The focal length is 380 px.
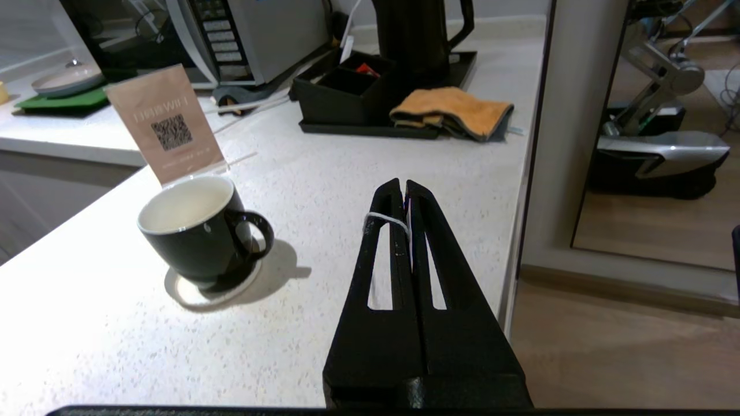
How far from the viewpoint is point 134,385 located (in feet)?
1.05

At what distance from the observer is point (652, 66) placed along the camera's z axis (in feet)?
5.00

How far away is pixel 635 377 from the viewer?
1041 millimetres

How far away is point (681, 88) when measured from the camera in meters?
1.51

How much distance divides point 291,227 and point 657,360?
1170 mm

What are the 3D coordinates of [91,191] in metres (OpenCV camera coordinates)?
(-0.705, -0.060, 0.941)

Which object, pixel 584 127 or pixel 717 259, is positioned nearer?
pixel 584 127

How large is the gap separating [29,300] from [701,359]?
4.892 feet

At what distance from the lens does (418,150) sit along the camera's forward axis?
54.7 cm

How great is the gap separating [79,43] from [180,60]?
0.96 m

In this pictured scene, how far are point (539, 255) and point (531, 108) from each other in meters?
0.80

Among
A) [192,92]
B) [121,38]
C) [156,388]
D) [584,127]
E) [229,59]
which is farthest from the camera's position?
[584,127]

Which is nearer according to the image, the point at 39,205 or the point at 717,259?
the point at 39,205

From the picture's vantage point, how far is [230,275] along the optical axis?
14.84 inches

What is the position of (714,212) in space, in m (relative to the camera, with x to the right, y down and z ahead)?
(1.366, -0.010, 1.492)

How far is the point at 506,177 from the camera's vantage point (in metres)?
0.47

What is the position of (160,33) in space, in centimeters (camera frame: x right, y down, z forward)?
(-43.9, -37.9, 77.9)

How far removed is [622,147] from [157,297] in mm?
1743

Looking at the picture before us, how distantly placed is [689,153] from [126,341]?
6.131 ft

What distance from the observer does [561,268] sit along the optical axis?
4.134 ft

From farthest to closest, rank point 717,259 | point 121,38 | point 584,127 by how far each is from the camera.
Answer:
point 717,259 > point 584,127 > point 121,38

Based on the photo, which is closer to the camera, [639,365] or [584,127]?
[584,127]

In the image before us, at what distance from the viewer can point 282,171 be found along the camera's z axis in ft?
1.83
